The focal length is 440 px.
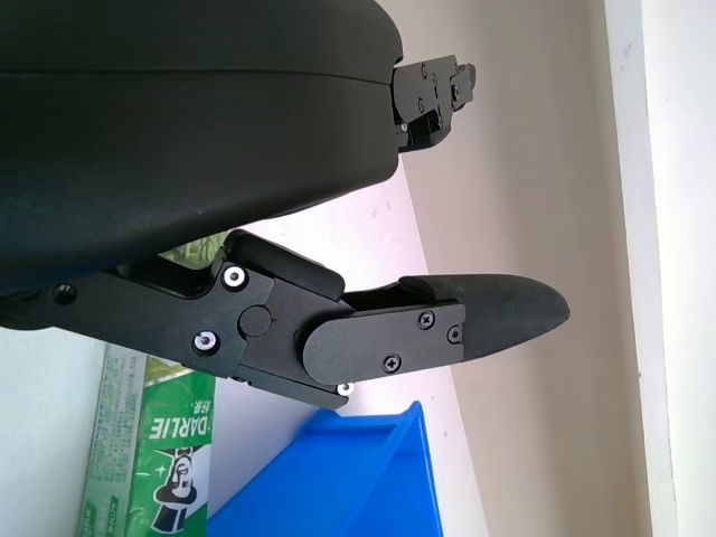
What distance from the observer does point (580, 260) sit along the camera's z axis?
376 millimetres

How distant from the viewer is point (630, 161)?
0.326m

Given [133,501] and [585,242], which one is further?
[585,242]

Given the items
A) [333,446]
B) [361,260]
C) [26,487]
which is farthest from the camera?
[361,260]

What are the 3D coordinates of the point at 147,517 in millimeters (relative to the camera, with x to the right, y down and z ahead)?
(-67, 81, 140)

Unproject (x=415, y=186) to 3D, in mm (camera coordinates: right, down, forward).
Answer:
(55, -73, 412)

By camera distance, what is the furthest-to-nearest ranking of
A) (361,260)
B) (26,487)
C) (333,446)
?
(361,260)
(333,446)
(26,487)

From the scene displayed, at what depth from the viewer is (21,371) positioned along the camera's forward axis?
0.133 m

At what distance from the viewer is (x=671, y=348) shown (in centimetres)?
37.0

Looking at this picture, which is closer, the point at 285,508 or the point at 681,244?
the point at 285,508

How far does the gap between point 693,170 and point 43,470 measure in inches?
16.35

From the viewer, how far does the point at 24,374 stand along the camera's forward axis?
13.4 centimetres

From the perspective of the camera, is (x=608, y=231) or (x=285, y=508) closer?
(x=285, y=508)

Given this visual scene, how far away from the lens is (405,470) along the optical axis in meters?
0.238

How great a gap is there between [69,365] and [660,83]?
1.240 ft

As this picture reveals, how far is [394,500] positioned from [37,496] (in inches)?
6.88

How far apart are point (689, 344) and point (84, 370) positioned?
436 mm

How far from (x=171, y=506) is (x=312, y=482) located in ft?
0.217

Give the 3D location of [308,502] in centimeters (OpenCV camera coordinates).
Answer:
(-2.0, 9.9, 18.1)

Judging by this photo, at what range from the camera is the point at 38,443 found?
5.36 inches

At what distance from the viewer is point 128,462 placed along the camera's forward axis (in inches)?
5.53

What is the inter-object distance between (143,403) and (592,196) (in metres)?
0.349

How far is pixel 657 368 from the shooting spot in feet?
1.225
